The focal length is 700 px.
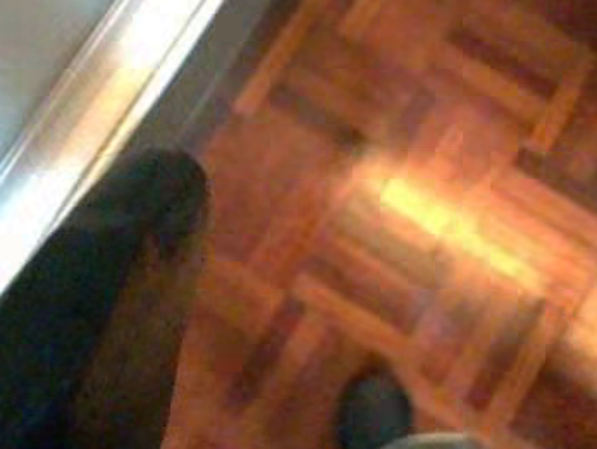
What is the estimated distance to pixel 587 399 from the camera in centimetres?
66.2

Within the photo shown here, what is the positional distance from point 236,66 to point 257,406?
1.054ft

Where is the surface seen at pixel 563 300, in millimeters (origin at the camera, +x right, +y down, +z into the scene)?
(260, 76, 670)

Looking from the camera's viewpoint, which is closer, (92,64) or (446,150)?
(92,64)

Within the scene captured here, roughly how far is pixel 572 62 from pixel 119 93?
0.442 meters

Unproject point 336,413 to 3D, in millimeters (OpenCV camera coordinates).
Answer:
(37, 178, 679)

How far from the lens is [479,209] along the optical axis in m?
0.681

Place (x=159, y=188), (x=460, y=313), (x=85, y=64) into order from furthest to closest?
(x=460, y=313), (x=85, y=64), (x=159, y=188)

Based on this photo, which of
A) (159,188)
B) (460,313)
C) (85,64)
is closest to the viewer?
(159,188)

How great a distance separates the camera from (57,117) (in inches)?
22.48

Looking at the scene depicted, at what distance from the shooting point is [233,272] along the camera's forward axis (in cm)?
69.1

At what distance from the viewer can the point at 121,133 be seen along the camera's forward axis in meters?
0.606

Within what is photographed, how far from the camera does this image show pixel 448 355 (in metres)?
0.674

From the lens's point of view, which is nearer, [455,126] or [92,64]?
[92,64]

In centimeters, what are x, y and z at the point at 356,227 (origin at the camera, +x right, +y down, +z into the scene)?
(5.8, 0.3, 68.8)

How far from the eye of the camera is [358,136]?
69.1 centimetres

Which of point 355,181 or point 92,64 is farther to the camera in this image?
point 355,181

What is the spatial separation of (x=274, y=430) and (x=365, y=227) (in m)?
0.208

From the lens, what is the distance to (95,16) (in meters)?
0.546

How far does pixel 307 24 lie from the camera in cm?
69.9

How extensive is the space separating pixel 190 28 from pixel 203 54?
2.7 cm

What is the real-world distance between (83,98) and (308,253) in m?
0.250

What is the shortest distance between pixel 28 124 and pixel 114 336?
0.519 meters
